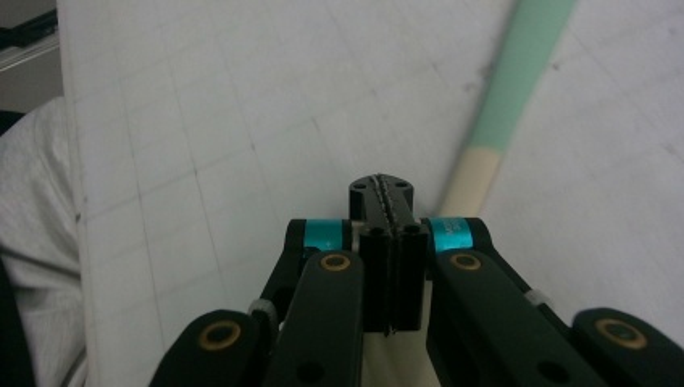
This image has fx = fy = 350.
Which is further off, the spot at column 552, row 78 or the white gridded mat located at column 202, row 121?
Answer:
The white gridded mat located at column 202, row 121
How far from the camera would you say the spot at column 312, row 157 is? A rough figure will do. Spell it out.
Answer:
Twelve centimetres
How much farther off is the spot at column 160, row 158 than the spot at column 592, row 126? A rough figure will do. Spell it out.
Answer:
Three centimetres
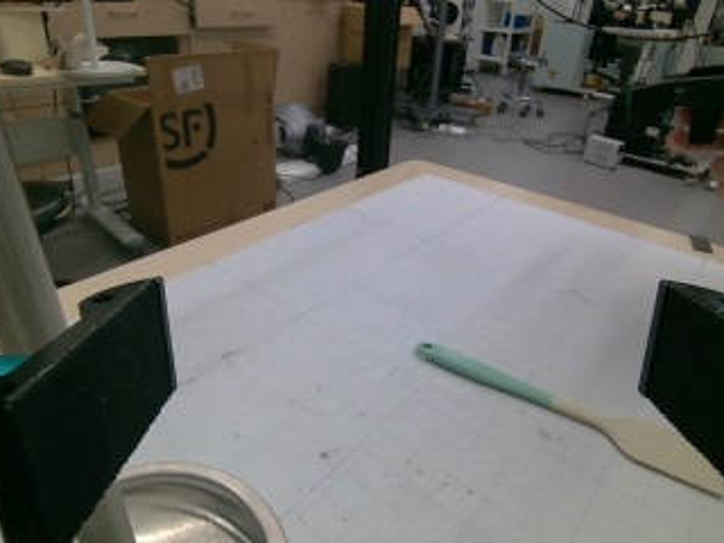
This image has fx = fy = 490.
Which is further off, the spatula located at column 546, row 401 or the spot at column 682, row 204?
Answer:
The spot at column 682, row 204
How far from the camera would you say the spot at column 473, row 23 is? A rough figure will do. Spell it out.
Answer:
Four hundred twenty-eight centimetres
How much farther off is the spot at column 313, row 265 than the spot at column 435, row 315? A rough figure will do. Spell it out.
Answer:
Seven centimetres
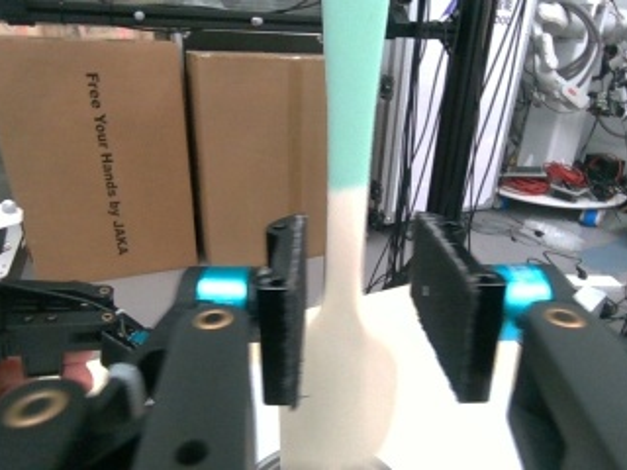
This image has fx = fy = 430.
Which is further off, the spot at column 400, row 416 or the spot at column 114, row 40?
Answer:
The spot at column 114, row 40
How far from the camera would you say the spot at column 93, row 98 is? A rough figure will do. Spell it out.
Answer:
One hundred fifty centimetres
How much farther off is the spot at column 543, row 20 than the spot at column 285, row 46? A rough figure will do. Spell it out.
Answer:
Forty centimetres
